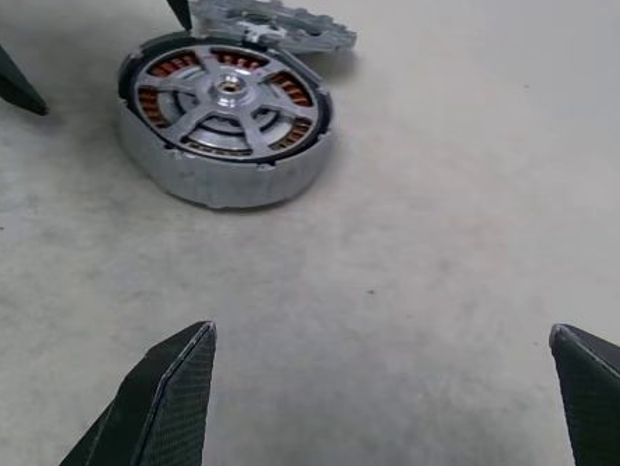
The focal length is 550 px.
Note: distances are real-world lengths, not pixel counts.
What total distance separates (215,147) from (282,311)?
2.70 inches

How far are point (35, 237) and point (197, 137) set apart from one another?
0.068 m

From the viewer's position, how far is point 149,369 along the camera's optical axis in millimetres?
84

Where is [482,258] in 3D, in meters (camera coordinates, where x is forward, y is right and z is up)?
(0.232, 0.073, -0.011)

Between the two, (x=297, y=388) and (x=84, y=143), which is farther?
(x=84, y=143)

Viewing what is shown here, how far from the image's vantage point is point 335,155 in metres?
0.260

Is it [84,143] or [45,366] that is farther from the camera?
[84,143]

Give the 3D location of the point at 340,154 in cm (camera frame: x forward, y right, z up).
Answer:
(26.1, 1.5, 3.7)

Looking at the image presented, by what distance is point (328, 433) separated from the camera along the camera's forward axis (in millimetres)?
164

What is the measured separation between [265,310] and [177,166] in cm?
6.3

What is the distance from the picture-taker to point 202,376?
0.319ft

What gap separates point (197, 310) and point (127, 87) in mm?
99

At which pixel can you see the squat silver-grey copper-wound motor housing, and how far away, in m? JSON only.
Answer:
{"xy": [225, 123], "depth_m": 0.224}

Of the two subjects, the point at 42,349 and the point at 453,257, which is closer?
the point at 42,349

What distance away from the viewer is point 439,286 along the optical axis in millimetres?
216

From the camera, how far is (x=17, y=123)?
231 mm

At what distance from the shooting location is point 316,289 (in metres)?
0.203

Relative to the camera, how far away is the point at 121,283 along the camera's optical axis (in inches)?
7.44
